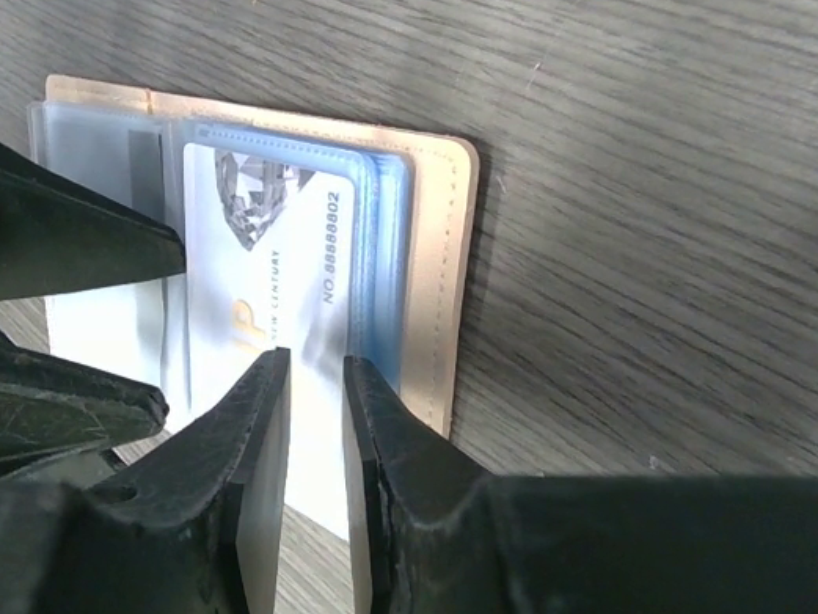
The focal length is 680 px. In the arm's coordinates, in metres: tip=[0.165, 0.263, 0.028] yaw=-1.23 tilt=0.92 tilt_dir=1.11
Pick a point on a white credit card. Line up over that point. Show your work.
White credit card: pixel (267, 208)
Going straight down, the gripper lands at: (339, 358)
Error right in the picture ~ -0.022 m
Error up in the picture ~ 0.032 m
Picture right, in the arm's axes = (cos(yaw), sin(yaw)) = (cos(-1.23), sin(-1.23)) = (0.334, -0.942)
Picture up, in the arm's axes = (-sin(yaw), cos(yaw)) = (0.942, 0.334)
Move = error right * picture right + error up * picture up = -0.022 * (0.334, -0.942) + 0.032 * (0.942, 0.334) = (0.023, 0.031) m
New position = tip + move = (0.165, 0.263) + (0.023, 0.031) = (0.188, 0.294) m
Length of the move = sqrt(0.023**2 + 0.031**2) = 0.039 m
Lined up before the move (within 0.02 m)? 0.039 >= 0.02, so no
